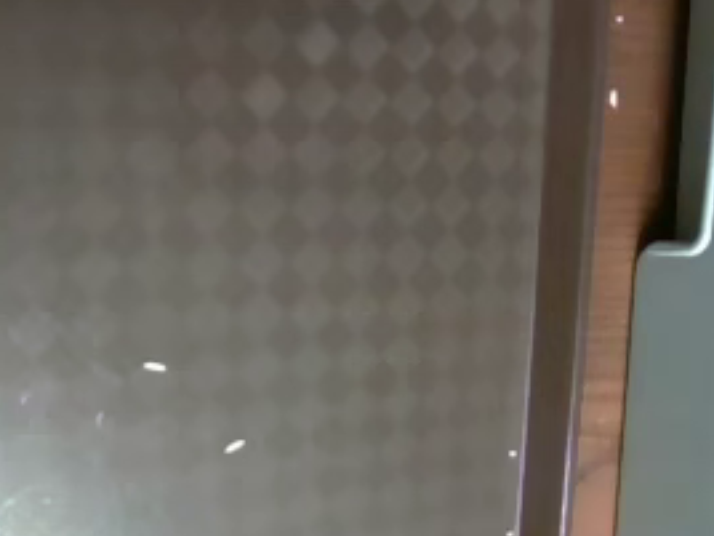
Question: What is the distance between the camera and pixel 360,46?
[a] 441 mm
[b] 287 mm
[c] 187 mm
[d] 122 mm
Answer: [b] 287 mm

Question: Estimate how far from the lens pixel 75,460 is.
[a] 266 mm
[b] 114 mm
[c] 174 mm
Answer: [a] 266 mm

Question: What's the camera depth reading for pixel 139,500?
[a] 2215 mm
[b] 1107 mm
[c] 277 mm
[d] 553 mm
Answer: [c] 277 mm

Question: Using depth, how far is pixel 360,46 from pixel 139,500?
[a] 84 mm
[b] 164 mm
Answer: [b] 164 mm

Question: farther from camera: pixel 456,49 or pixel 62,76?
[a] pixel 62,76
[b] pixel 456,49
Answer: [b] pixel 456,49

